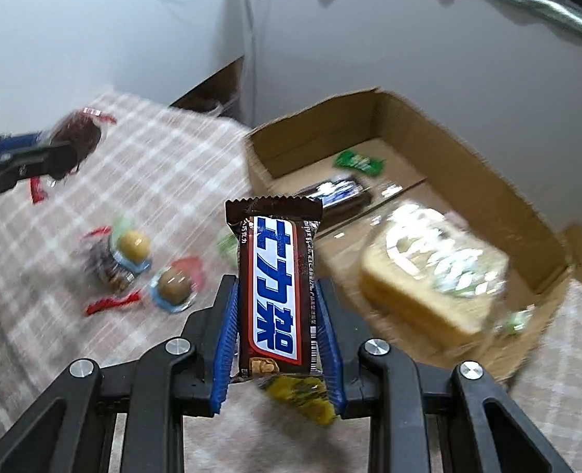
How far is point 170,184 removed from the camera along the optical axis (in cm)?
30.6

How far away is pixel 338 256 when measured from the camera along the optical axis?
25.8cm

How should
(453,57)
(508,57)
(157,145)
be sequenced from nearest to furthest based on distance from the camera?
1. (157,145)
2. (508,57)
3. (453,57)

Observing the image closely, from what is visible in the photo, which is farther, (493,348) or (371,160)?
(371,160)

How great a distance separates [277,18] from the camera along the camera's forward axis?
61.5cm

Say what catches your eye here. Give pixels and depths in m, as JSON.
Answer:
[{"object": "checked cloth-covered table", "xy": [146, 147], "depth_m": 0.339}, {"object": "yellow packet", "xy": [302, 399], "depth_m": 0.192}, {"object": "open cardboard box", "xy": [525, 215], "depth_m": 0.216}, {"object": "green wrapper", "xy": [227, 244], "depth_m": 0.266}]

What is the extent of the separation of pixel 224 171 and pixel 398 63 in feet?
1.585

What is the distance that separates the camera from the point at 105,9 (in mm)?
357

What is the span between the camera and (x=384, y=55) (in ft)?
1.863

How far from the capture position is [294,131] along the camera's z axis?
279 mm

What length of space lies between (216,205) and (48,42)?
0.382 m

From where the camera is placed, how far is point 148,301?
9.28 inches

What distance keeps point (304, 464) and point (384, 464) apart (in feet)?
0.538

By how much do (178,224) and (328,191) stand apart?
0.137m

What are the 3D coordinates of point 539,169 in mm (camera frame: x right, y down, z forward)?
(561, -132, 544)

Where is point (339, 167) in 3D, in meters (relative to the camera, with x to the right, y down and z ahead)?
(0.049, -0.068, 0.309)

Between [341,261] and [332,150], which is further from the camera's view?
[332,150]

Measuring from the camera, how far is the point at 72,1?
0.296 m
